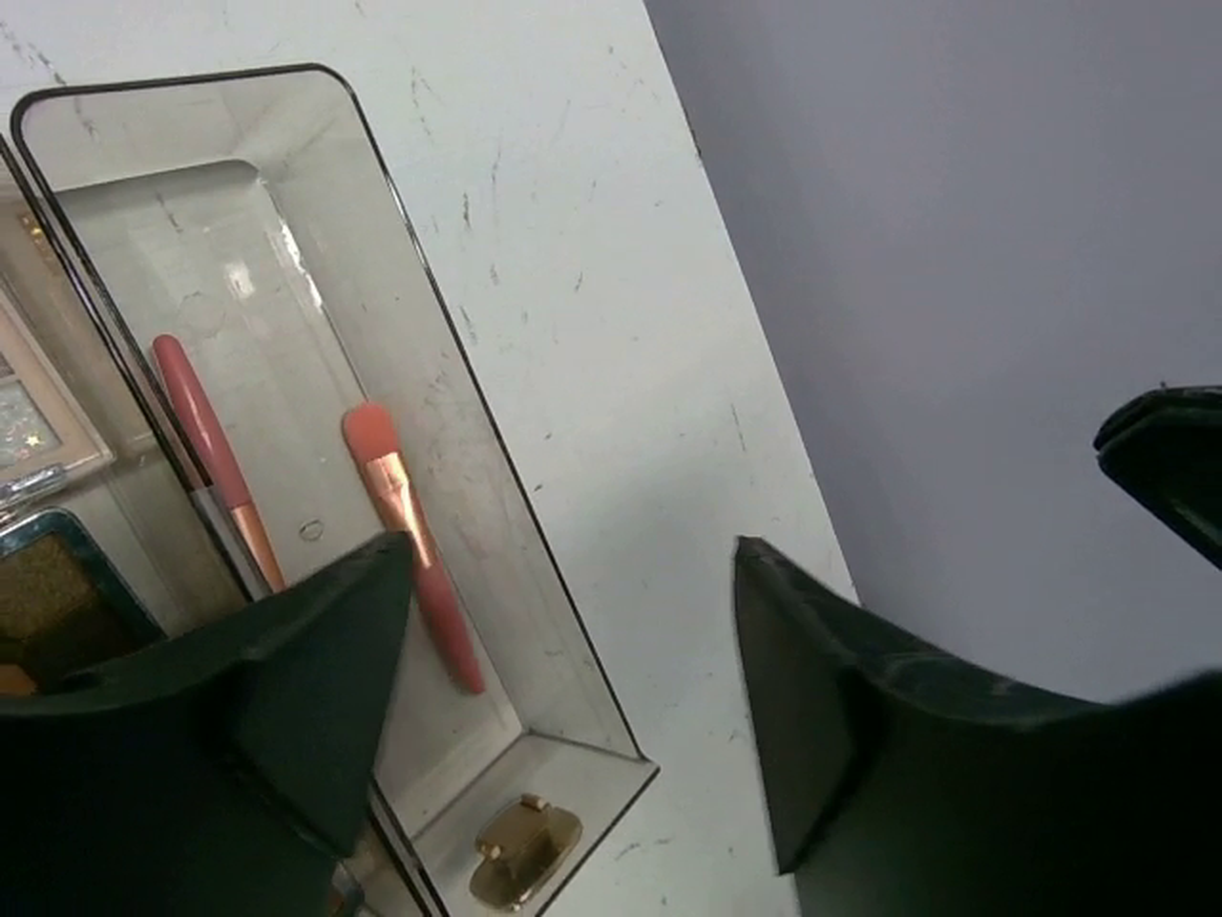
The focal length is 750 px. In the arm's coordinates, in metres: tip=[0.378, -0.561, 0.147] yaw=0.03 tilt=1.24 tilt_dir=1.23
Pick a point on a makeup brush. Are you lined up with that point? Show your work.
Makeup brush: pixel (371, 438)
Going straight down, the gripper lands at: (300, 569)
Gap right in the image ≈ 0.017 m
Gap up in the image ≈ 0.043 m
Image right, in the arm's axes = (cos(yaw), sin(yaw)) = (cos(0.03), sin(0.03)) = (1.000, 0.030)
Image up, in the arm's axes = (-sin(yaw), cos(yaw)) = (-0.030, 1.000)
Move = gap right * image right + gap up * image up = 0.017 * (1.000, 0.030) + 0.043 * (-0.030, 1.000) = (0.016, 0.044) m
New position = tip + move = (0.378, -0.561) + (0.016, 0.044) = (0.394, -0.517) m
Distance to move = sqrt(0.016^2 + 0.044^2) = 0.047 m
Lined up (within 0.02 m)? 0.047 >= 0.02, so no
